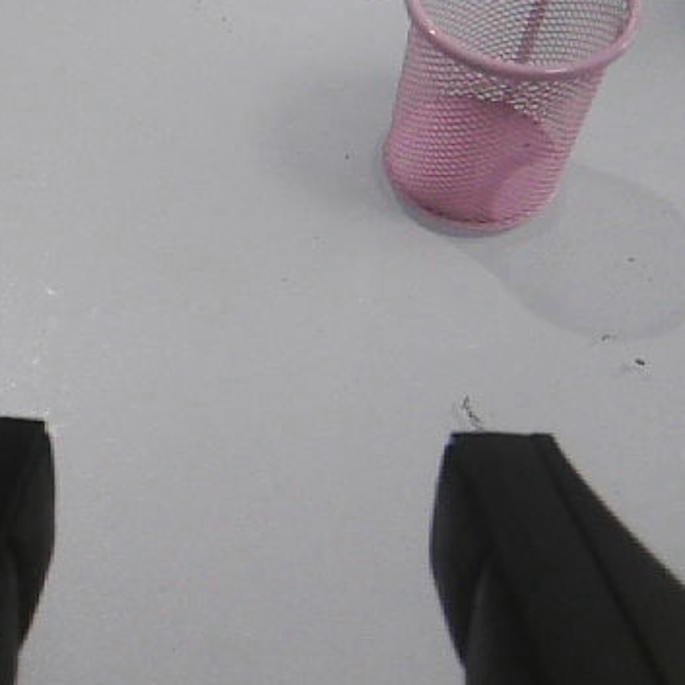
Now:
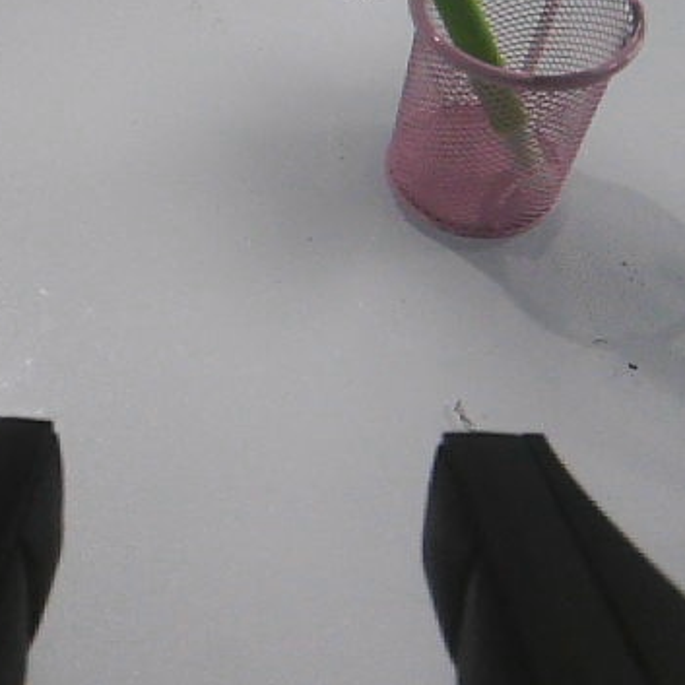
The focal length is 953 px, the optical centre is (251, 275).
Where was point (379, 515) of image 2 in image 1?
[384, 512]
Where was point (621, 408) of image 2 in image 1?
[626, 404]
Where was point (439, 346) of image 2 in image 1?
[443, 343]
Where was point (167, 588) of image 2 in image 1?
[174, 586]
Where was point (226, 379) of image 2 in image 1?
[231, 377]
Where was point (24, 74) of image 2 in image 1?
[28, 75]
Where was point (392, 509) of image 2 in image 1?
[397, 506]
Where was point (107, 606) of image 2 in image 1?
[114, 604]
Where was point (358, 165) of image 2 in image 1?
[361, 163]
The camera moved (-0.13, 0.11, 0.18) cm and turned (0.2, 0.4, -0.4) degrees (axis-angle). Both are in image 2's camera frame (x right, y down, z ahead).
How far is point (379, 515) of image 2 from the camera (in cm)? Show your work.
Same point in image 1: (384, 512)
Lens distortion: small
Without the rotation = (384, 512) rotated by (-0.2, -0.4, 0.4) degrees = (376, 516)
Disparity in x = 376 - 379 = -3 px, too small to triangulate
Depth by eye ≈ 34.9 cm
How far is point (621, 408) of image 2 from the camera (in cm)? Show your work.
Same point in image 1: (626, 404)
Lens distortion: small
Without the rotation = (626, 404) rotated by (-0.2, -0.4, 0.4) degrees = (618, 410)
Disparity in x = 618 - 621 = -3 px, too small to triangulate
Depth by eye ≈ 37.7 cm
